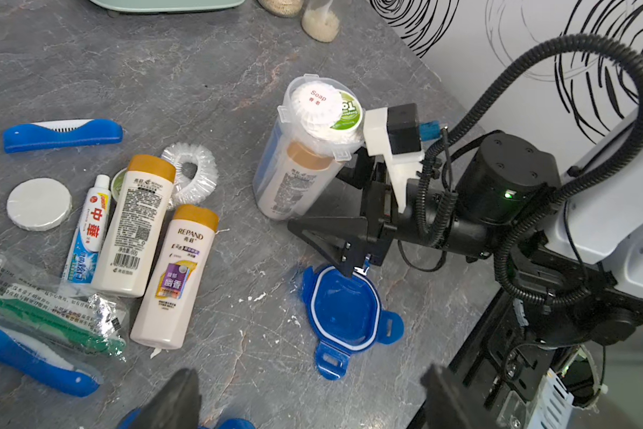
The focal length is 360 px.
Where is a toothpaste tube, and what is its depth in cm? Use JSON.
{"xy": [82, 260], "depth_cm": 30.3}
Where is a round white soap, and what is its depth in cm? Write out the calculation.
Location: (39, 200)
Endpoints: (39, 178), (39, 230)
Size in the image = 230 - 178 = 52 px
Physical size ≈ 4.5 cm
Distance from the camera = focal length × physical size / size in the image = 360 × 4.5 / 52 = 31.2 cm
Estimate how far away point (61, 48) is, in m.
0.410
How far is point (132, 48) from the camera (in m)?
0.451
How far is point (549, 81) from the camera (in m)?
0.627
